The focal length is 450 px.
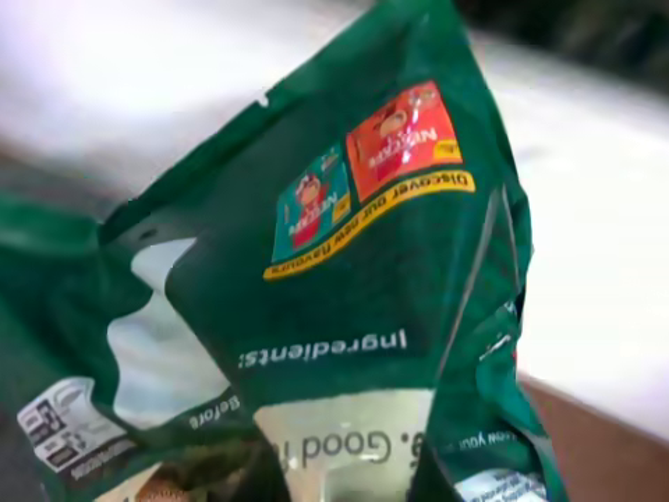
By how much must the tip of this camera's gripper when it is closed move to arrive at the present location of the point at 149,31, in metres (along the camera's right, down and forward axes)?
(-0.203, -0.274, 0.399)

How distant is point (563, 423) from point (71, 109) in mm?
817

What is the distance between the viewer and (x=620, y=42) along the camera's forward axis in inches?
14.01

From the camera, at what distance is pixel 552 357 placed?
59.4cm

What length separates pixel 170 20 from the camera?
0.474 m

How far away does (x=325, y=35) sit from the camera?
0.419 m

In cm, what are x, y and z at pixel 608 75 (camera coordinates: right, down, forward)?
(23.5, -15.0, 37.7)

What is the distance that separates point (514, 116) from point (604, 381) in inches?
15.73

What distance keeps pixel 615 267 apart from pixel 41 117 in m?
0.808

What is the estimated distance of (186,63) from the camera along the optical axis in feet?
1.659

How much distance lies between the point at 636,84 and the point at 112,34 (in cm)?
54.2

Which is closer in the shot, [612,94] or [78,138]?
[612,94]

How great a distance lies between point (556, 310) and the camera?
531 mm

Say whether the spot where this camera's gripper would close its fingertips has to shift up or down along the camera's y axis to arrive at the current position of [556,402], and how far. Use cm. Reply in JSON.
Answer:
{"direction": "down", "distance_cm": 17.8}

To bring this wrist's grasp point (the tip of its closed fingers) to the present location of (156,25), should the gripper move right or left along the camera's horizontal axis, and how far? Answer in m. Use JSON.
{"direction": "left", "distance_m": 0.192}

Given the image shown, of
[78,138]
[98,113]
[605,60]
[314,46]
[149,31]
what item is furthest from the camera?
[78,138]

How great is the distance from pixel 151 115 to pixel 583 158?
50.7 cm

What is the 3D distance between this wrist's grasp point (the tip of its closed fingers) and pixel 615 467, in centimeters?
65.4

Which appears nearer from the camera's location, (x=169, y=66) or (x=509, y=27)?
(x=509, y=27)

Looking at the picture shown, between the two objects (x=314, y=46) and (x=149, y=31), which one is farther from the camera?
(x=149, y=31)

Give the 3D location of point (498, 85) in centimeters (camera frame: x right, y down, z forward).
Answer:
(14.2, -14.3, 38.7)

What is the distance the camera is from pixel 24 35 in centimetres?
58.5

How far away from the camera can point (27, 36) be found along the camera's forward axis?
585 mm

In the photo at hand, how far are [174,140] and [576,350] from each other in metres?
0.589

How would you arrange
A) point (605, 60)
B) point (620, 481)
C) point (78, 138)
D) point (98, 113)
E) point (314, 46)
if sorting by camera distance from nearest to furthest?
point (605, 60) < point (314, 46) < point (620, 481) < point (98, 113) < point (78, 138)

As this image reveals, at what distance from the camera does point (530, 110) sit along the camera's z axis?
0.384m

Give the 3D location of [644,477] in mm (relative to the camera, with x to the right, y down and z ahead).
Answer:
(404, 295, 573)
